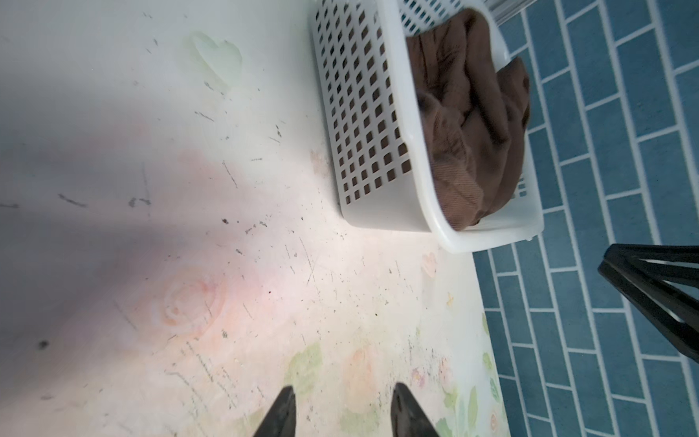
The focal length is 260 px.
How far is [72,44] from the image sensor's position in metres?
0.133

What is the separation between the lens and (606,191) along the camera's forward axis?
37.7 cm

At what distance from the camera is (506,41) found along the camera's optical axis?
1.442 feet

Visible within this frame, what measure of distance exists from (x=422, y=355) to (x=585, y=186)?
0.330 m

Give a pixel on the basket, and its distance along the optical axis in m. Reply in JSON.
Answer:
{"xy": [364, 107], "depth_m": 0.198}

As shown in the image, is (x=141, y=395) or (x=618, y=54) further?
(x=618, y=54)

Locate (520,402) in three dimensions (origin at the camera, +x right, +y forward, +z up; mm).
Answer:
(324, 483, -326)

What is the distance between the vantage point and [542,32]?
1.347 ft

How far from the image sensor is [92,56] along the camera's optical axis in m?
0.138

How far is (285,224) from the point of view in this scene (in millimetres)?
200

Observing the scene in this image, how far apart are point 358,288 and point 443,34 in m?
0.292

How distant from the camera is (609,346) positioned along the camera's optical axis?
0.393m

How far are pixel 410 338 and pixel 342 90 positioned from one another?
0.245 meters

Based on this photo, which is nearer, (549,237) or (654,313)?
(654,313)

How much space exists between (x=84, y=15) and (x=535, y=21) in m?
0.518

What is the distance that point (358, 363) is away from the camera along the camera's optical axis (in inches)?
8.95

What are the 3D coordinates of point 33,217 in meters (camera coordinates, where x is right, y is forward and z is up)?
(-0.135, 0.110, 0.001)

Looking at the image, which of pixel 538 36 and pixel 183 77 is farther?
pixel 538 36

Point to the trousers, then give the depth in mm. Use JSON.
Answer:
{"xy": [474, 128], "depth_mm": 305}
